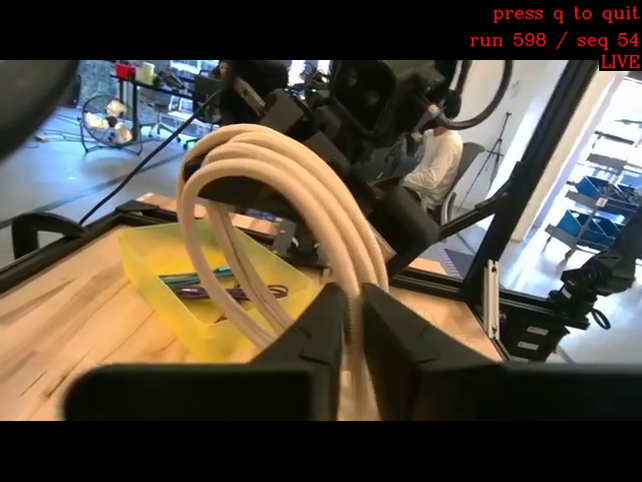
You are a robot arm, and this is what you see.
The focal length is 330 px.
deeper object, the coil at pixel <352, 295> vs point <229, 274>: point <229, 274>
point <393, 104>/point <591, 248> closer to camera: point <393, 104>
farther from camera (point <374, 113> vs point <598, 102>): point <598, 102>
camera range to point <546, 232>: 4.26 m
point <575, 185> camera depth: 4.07 m
